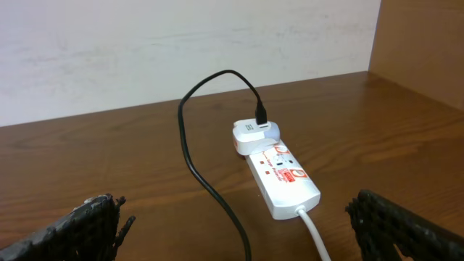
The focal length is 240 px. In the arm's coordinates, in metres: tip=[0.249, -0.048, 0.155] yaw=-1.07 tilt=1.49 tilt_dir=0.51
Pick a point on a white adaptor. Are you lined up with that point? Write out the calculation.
White adaptor: pixel (254, 134)
Spot straight below the gripper: below the picture
Error right in the picture ≈ 0.023 m
Error up in the picture ≈ 0.235 m
Picture right, in the arm's axes = (cos(yaw), sin(yaw)) = (cos(-1.07), sin(-1.07)) = (0.480, -0.877)
Picture up, in the arm's axes = (-sin(yaw), cos(yaw)) = (0.877, 0.480)
Move = error right × picture right + error up × picture up = 0.023 × (0.480, -0.877) + 0.235 × (0.877, 0.480) = (0.217, 0.093) m
Goal = tip + move = (0.249, -0.048) + (0.217, 0.093) = (0.466, 0.045) m
Length of the move = √(0.217² + 0.093²) = 0.236 m
Lined up (within 0.02 m)? 0.236 ≥ 0.02, so no
